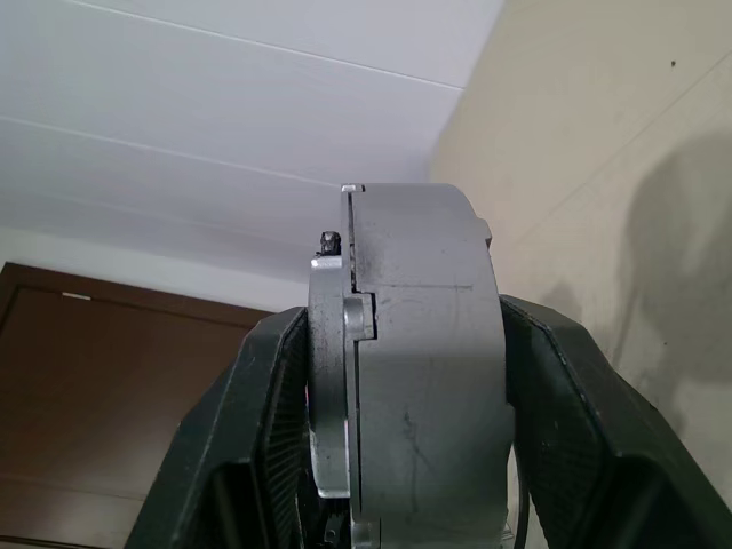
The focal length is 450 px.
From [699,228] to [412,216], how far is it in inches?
7.21

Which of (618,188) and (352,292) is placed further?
(618,188)

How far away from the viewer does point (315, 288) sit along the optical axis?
0.089m

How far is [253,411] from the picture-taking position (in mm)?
62

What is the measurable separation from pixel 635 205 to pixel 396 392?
0.797 ft

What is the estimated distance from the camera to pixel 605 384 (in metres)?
0.063

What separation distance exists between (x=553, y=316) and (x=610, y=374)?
0.050 ft

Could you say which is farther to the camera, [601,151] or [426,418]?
[601,151]

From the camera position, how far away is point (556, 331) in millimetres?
71

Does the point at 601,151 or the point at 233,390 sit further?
the point at 601,151

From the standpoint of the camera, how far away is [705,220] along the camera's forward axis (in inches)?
8.03

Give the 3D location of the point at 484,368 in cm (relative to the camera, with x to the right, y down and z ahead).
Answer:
(2.1, 1.6, 7.7)

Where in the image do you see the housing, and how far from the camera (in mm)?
(422, 378), 77 mm

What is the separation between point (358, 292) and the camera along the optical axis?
81mm

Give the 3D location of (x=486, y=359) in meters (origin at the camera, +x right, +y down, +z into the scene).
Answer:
(0.022, 0.015, 0.077)

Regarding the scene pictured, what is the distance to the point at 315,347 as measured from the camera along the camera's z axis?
0.275 ft

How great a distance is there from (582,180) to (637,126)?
0.054 m

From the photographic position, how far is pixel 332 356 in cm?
8.3
